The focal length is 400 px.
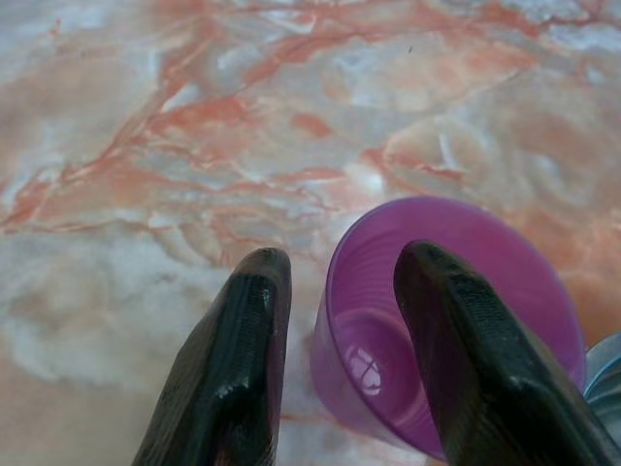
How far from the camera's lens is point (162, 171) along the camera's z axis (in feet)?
0.690

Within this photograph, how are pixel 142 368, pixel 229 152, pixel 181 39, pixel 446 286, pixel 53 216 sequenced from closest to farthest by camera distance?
pixel 446 286, pixel 142 368, pixel 53 216, pixel 229 152, pixel 181 39

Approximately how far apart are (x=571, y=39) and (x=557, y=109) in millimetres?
116

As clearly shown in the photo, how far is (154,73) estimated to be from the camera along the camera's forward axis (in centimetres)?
24.8

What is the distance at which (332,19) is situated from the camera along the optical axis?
31.0 centimetres

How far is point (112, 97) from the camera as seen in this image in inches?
9.14

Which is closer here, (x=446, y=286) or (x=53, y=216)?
(x=446, y=286)

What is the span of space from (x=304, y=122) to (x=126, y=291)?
0.465 ft

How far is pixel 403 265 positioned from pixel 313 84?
202mm

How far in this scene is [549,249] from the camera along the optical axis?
0.223 metres

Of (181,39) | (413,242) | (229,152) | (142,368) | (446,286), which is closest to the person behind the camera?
(446,286)

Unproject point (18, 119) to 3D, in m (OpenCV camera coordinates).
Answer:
(-0.161, -0.062, 0.213)

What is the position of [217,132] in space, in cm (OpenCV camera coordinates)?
(-5.7, -5.9, 23.1)

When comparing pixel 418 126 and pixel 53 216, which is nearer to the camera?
pixel 53 216

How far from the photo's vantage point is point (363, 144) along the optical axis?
0.800ft

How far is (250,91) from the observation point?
25.3 cm

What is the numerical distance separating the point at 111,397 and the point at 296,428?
73mm

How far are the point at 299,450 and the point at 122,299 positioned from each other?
9.7 cm

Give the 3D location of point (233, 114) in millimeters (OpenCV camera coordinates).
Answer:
(-50, -73, 240)

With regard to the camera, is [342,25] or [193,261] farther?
[342,25]

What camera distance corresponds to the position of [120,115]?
22.6 cm

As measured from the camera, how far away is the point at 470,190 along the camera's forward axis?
0.778 feet

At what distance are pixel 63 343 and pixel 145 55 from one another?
18.8cm
